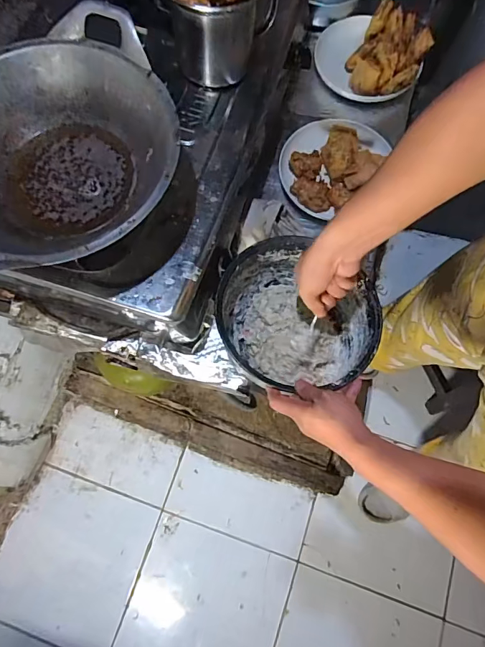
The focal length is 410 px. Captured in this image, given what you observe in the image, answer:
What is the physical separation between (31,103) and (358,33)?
728mm

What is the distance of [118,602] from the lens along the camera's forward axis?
1.13 m

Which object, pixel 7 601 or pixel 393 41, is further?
pixel 7 601

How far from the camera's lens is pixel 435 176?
38.3cm

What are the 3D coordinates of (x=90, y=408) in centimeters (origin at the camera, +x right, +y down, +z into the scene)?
(-47.1, 26.2, 127.7)

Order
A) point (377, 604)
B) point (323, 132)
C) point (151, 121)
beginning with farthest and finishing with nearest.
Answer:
point (377, 604) > point (323, 132) > point (151, 121)

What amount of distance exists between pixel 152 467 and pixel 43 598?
0.45 meters

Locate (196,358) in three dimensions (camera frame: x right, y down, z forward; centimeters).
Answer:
(-7.8, 5.9, 69.8)

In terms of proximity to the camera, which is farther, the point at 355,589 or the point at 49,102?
the point at 355,589

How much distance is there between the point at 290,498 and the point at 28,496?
30.42 inches

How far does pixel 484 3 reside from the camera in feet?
4.38

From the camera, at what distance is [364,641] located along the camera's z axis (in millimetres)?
1129

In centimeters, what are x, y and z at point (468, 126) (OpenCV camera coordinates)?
(18.5, -16.2, 34.0)

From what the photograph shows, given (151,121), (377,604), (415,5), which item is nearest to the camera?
(151,121)

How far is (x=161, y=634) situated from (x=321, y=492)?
0.57 metres

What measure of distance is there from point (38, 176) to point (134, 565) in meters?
1.05

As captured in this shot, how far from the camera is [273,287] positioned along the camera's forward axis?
702 millimetres

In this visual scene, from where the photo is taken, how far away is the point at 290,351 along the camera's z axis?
603 millimetres

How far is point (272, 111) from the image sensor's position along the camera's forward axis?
2.814ft

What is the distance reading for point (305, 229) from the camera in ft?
2.53

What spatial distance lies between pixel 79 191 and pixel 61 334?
0.869 feet

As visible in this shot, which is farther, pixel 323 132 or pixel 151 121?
pixel 323 132

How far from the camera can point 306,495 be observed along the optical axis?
121.7cm
